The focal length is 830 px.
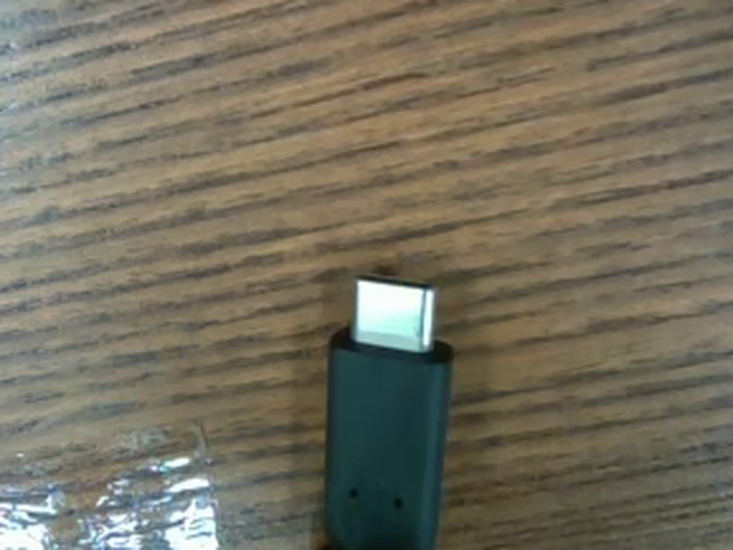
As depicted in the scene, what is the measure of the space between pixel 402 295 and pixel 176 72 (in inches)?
1.19

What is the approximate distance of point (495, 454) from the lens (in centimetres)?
9.1

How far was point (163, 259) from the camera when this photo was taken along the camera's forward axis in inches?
3.32

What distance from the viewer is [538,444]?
0.090 meters

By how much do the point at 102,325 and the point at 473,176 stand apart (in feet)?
0.137

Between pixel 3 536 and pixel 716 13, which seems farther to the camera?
pixel 3 536

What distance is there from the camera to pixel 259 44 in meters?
0.077

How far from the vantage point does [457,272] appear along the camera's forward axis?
0.275 ft

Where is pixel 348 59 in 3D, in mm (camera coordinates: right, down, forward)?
(-2, -20, 77)

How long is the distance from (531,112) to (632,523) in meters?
0.048

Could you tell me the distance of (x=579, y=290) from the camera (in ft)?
0.276

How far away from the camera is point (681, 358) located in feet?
0.283

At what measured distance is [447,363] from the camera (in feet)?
0.269

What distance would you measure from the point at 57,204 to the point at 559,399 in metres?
0.056

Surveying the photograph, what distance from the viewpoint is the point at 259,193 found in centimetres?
8.2

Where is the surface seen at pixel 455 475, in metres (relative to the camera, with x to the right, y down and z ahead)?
(0.010, 0.022, 0.092)

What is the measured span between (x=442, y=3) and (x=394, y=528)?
2.10 inches

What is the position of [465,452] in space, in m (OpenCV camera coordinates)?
(0.011, 0.020, 0.091)

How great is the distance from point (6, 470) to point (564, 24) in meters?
0.077

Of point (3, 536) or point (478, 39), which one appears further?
point (3, 536)
